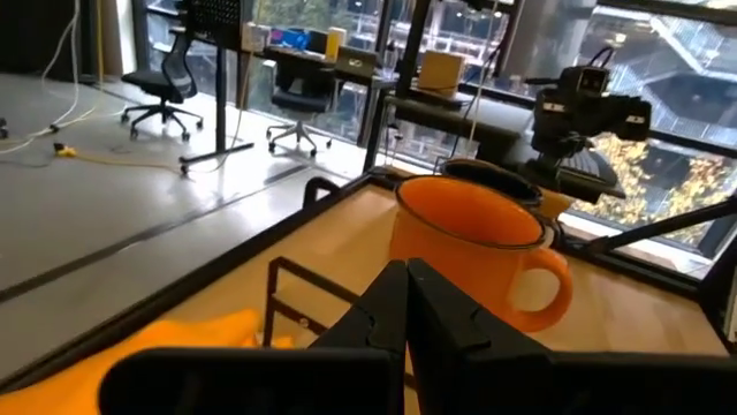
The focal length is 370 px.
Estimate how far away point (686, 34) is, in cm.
259.8
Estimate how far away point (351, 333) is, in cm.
6.3
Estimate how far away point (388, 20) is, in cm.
320.5
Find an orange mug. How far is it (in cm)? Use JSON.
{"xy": [454, 238], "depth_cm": 23.6}
